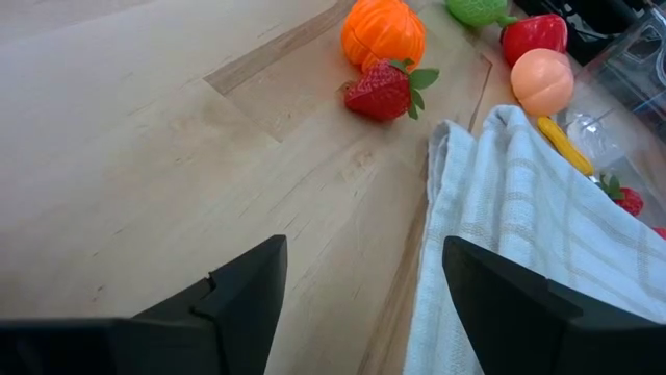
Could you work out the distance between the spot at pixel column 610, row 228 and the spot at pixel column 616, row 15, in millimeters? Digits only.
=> 785
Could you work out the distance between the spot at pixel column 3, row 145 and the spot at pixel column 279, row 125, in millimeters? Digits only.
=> 93
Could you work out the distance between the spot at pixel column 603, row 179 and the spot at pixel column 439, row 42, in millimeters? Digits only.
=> 180
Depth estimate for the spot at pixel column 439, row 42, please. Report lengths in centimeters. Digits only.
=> 29.3
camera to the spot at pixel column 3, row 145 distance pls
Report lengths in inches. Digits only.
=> 3.9
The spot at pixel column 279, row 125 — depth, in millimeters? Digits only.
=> 155
